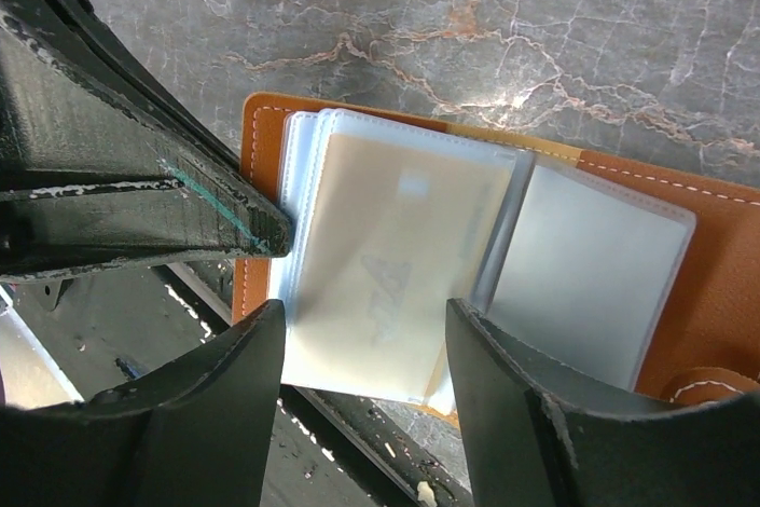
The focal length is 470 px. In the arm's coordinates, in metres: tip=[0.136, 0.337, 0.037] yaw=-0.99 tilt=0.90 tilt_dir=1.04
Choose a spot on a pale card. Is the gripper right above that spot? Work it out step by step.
Pale card: at (390, 264)
Spot straight below the gripper: (366, 308)
Gap right in the picture ≈ 0.010 m
Gap up in the picture ≈ 0.015 m
Picture right, in the arm's axes = (cos(yaw), sin(yaw)) = (cos(-0.99), sin(-0.99)) = (0.549, -0.836)
Picture up, in the arm's axes = (-sin(yaw), cos(yaw)) = (0.836, 0.549)
Move = gap right × picture right + gap up × picture up = 0.010 × (0.549, -0.836) + 0.015 × (0.836, 0.549) = (0.018, 0.000) m
New position = tip + move = (0.136, 0.337) + (0.018, 0.000) = (0.154, 0.337) m
Distance to move = √(0.018² + 0.000²) = 0.018 m
Lined up (within 0.02 m)? 0.018 < 0.02, so yes
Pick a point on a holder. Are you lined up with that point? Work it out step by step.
Holder: at (745, 243)
Spot straight below the gripper: (366, 308)
Gap right in the picture ≈ 0.098 m
Gap up in the picture ≈ 0.023 m
Picture right, in the arm's axes = (cos(yaw), sin(yaw)) = (cos(-0.99), sin(-0.99)) = (0.549, -0.836)
Picture up, in the arm's axes = (-sin(yaw), cos(yaw)) = (0.836, 0.549)
Move = gap right × picture right + gap up × picture up = 0.098 × (0.549, -0.836) + 0.023 × (0.836, 0.549) = (0.073, -0.069) m
New position = tip + move = (0.136, 0.337) + (0.073, -0.069) = (0.209, 0.268) m
Distance to move = √(0.073² + (-0.069)²) = 0.100 m
Lined up (within 0.02 m)? 0.100 ≥ 0.02, so no
